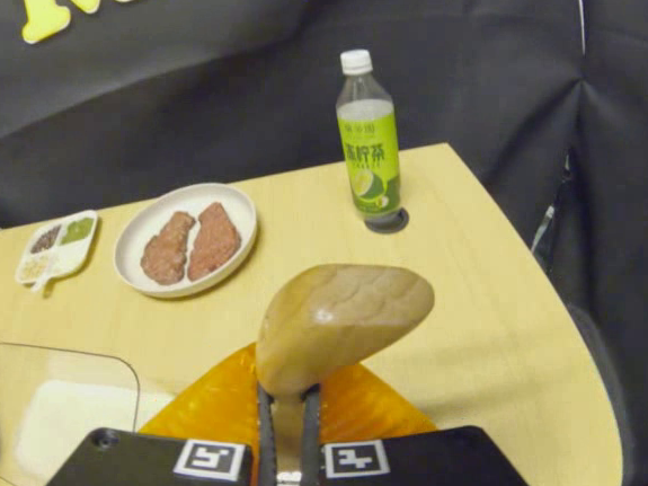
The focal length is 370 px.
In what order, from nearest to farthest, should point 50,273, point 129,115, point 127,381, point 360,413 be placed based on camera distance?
point 360,413
point 127,381
point 50,273
point 129,115

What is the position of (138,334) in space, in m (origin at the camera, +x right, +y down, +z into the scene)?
(-0.205, 0.124, 0.361)

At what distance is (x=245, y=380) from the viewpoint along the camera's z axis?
113 millimetres

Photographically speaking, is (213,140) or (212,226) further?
(213,140)

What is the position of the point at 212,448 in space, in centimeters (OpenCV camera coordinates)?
(-2.3, 5.5, 6.8)

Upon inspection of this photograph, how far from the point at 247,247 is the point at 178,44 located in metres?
0.42

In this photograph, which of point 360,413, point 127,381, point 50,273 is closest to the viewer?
point 360,413

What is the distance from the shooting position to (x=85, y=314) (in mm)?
391

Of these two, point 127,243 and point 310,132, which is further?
point 310,132

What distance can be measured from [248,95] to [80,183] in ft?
1.38

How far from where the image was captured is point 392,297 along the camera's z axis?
0.267ft

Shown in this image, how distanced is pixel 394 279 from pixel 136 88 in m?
0.64

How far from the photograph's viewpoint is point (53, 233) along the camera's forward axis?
512 mm

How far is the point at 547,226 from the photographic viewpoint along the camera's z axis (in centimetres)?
86.7

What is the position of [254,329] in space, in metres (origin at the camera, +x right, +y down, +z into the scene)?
(-0.067, 0.100, 0.349)

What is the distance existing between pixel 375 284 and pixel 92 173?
74.2 cm

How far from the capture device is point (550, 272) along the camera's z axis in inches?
36.12

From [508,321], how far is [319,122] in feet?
1.63

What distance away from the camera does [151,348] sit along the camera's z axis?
0.34 metres

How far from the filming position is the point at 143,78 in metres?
0.51

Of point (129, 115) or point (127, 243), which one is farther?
point (129, 115)

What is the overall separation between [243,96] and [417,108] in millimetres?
317

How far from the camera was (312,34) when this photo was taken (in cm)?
50.7
